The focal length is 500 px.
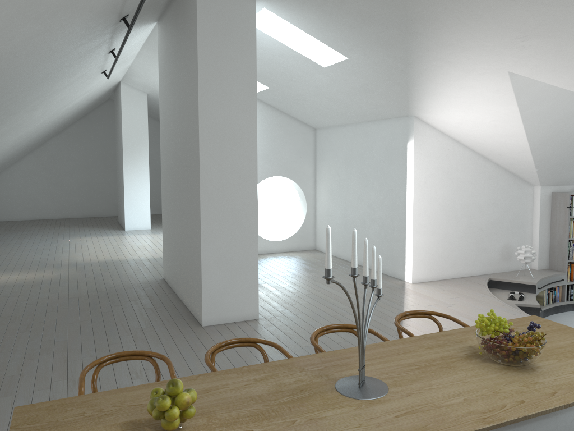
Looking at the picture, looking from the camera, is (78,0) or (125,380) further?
(125,380)

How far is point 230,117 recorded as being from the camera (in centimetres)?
578

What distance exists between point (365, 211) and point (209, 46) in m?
4.50

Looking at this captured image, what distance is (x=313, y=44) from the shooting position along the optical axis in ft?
23.0

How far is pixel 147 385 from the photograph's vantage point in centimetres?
251

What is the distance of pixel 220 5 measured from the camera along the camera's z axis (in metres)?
5.64

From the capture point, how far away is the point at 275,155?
408 inches

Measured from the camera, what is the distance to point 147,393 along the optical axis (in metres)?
2.42

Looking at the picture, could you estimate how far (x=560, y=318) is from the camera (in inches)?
325

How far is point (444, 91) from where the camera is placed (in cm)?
634

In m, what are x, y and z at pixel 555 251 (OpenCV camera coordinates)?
(4.70, 0.90, 8.72)

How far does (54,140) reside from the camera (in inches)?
662

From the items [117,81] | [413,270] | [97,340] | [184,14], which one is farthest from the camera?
[117,81]

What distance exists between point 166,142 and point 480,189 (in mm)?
5127

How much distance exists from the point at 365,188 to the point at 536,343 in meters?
6.42

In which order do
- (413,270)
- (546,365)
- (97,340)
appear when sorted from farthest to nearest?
1. (413,270)
2. (97,340)
3. (546,365)

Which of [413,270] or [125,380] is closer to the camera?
[125,380]

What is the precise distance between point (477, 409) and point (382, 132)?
6.54m

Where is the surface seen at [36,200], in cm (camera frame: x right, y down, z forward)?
(-842, 0, 1672)

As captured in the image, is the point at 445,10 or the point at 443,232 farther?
the point at 443,232

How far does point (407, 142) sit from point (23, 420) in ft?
21.8

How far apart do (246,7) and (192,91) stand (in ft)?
3.80

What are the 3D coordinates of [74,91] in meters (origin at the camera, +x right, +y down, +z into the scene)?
(-3.94, -2.02, 9.20)
